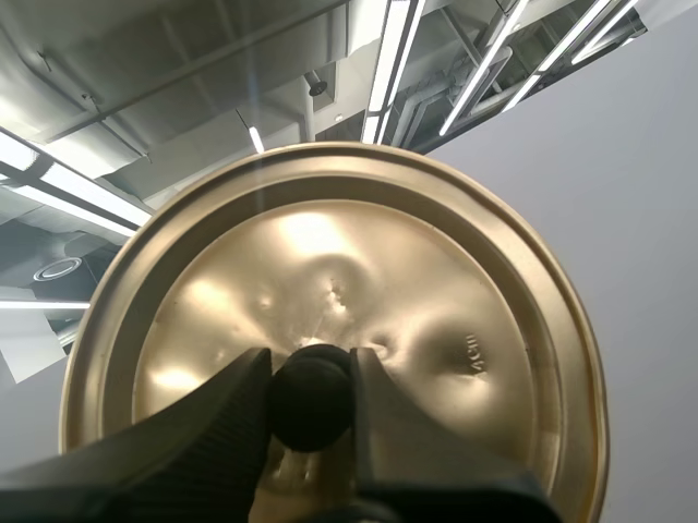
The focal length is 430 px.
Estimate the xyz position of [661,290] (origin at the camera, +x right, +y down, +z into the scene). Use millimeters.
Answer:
(405, 46, 556)

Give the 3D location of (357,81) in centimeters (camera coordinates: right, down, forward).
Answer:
(1.9, -118.6, 288.3)

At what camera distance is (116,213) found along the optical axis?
1.482 meters

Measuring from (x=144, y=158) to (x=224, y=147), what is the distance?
1.580 feet

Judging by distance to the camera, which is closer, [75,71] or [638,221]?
[638,221]

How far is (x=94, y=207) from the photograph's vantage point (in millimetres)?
1395

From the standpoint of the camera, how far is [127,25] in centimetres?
159.0

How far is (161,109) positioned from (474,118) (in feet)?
8.710

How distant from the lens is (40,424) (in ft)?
2.200

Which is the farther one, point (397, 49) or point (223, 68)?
point (223, 68)

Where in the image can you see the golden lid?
[361, 250]

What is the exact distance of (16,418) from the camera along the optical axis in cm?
68.6

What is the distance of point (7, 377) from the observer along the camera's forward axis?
6.610 ft

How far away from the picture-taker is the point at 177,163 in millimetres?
2678

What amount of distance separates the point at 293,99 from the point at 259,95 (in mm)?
374

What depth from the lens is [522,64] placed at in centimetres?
363.0

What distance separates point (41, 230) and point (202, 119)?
105.7 centimetres

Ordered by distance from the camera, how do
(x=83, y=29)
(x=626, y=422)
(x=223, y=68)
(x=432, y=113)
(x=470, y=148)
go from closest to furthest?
(x=626, y=422), (x=470, y=148), (x=83, y=29), (x=223, y=68), (x=432, y=113)
